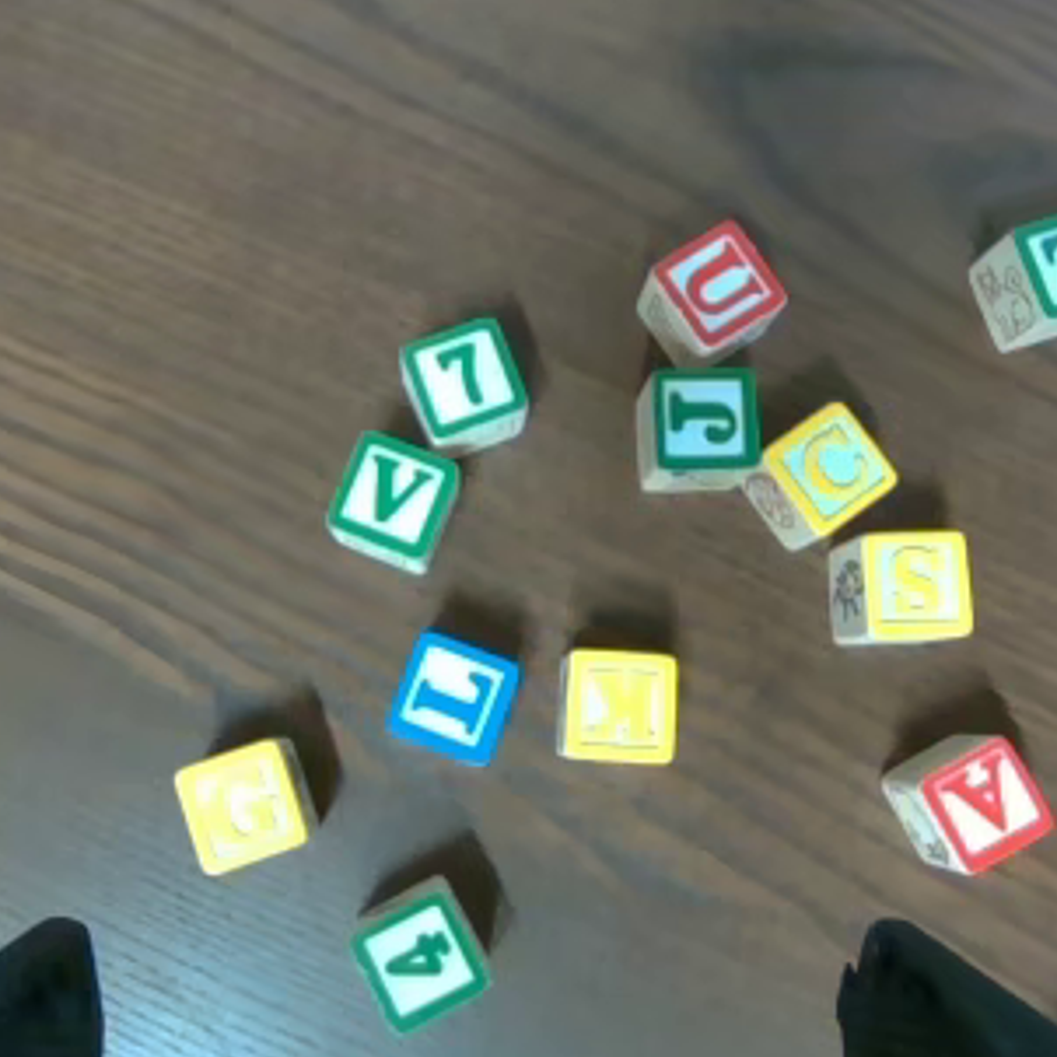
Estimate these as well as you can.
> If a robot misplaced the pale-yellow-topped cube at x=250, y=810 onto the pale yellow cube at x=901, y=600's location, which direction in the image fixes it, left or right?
left
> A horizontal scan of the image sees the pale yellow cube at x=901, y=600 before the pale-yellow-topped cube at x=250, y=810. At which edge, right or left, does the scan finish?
left
